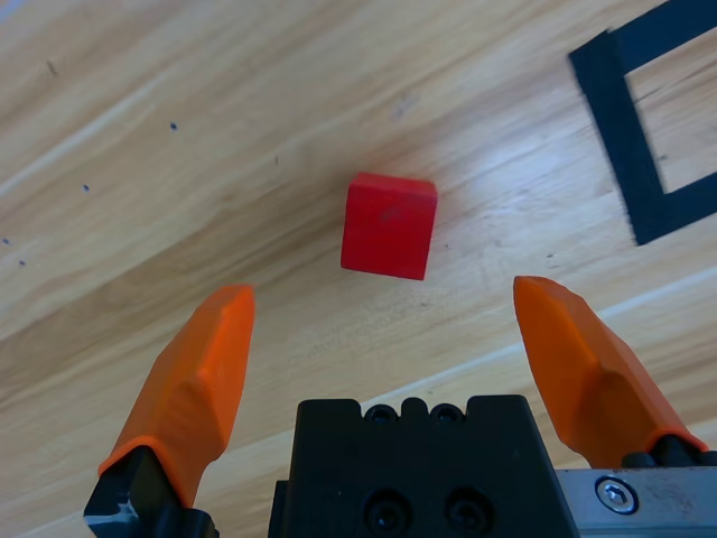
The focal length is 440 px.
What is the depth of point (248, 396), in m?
0.287
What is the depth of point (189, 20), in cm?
21.7
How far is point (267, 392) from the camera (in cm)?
28.4
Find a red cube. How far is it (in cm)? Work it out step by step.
Position in the image: (389, 224)
Edge pixels: (345, 218), (431, 232)
Apparent size = √((431 - 345)² + (232 - 218)²) = 87 px
Actual size ≈ 3.9 cm
Depth = focal length × actual size / apparent size = 440 × 3.9 / 87 = 19.7 cm
